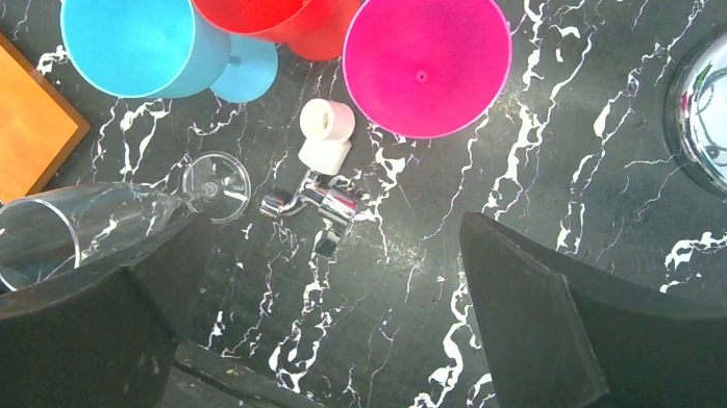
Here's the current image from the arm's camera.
If every pixel's y were replaced by height minus y, which side would the blue cup land on, left or right?
(A) right
(B) left
B
To get farther from the blue cup, which way should the gripper slide sideways in the camera's view, right or left?
(A) right
(B) left
A
